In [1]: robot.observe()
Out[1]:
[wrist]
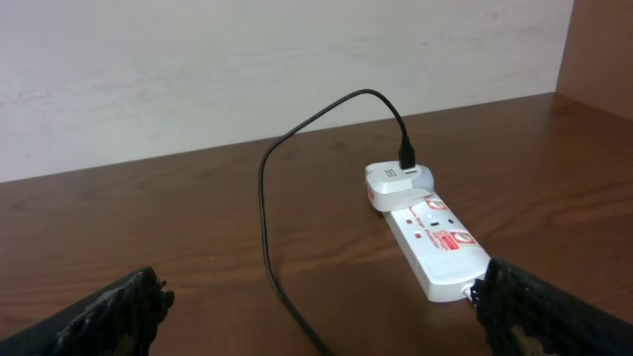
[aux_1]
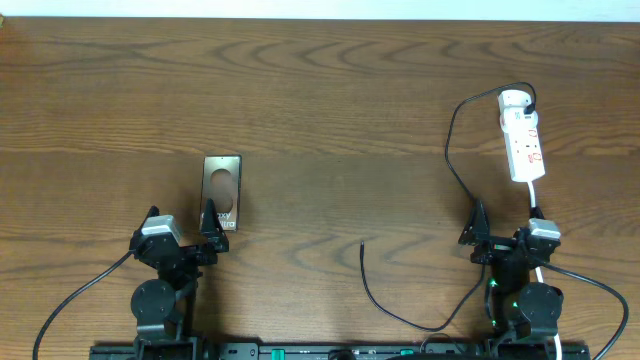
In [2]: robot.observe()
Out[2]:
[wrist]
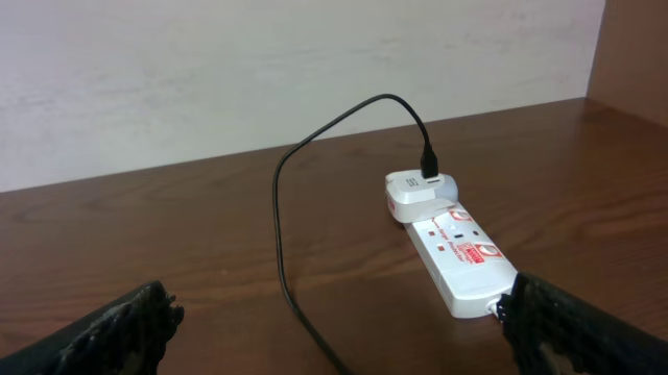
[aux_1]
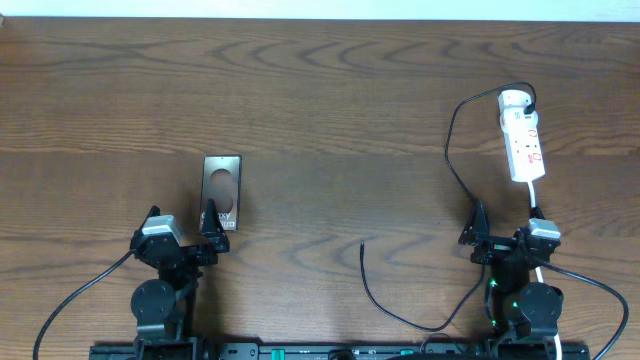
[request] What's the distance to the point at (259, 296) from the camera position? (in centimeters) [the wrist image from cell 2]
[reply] Approximately 31.4 cm
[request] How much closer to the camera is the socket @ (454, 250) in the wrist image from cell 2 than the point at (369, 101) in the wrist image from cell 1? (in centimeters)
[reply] 30.8 cm
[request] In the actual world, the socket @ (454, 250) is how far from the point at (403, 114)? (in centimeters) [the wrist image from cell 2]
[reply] Approximately 37.0 cm
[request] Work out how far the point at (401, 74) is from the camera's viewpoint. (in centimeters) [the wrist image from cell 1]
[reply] Approximately 59.4 cm
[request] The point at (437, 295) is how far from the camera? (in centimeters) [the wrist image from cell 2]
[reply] Approximately 29.0 cm
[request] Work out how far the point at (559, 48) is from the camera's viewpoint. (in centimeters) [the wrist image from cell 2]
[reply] Approximately 59.8 cm
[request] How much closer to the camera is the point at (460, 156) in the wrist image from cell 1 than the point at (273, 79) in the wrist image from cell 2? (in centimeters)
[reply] 8.0 cm
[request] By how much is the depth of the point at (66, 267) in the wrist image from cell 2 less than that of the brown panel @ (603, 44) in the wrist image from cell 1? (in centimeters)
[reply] 15.2 cm
